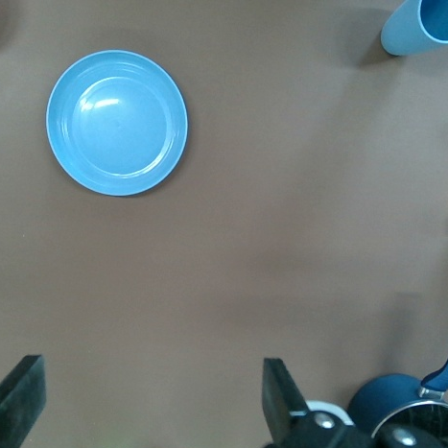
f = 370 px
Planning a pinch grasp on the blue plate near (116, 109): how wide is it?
Best guess: 20.2 cm.
